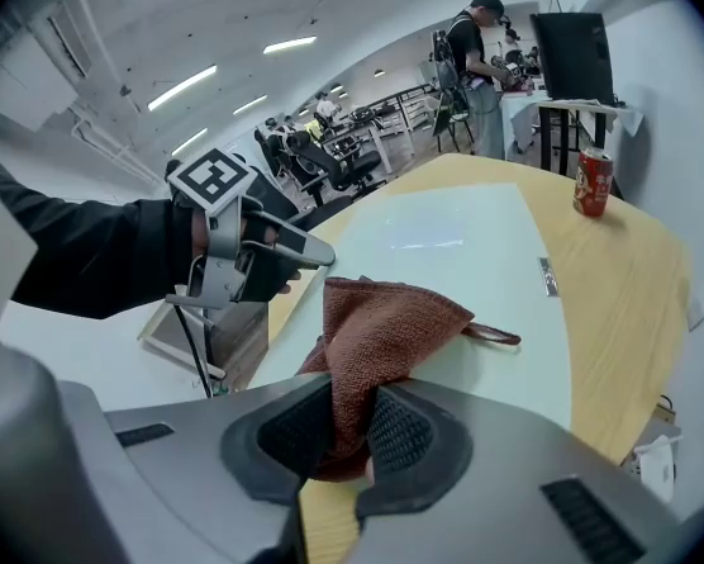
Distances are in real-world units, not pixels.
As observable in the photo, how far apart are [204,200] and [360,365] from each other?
185 mm

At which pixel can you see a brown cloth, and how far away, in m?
(380,330), 0.090 m

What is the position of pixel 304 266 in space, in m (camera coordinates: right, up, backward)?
(-0.058, 0.019, -0.230)

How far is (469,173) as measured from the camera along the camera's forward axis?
1.159ft

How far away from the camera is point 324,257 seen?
0.225 meters

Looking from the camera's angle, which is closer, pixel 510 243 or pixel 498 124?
pixel 510 243

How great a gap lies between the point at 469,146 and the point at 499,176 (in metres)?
2.832

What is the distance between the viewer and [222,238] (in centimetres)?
15.0

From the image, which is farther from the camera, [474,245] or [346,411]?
[474,245]

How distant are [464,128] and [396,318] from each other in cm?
432.9

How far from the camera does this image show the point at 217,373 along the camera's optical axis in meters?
1.292

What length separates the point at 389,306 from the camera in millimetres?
98

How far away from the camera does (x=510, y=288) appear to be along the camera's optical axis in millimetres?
118

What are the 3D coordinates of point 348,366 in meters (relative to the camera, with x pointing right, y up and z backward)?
(-0.001, -0.040, -0.086)

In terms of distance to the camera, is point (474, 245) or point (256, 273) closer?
point (474, 245)

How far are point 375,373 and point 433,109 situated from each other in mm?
3250

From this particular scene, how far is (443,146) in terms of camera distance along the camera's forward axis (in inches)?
96.46

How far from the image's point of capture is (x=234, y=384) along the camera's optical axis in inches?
49.53

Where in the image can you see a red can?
(593, 181)
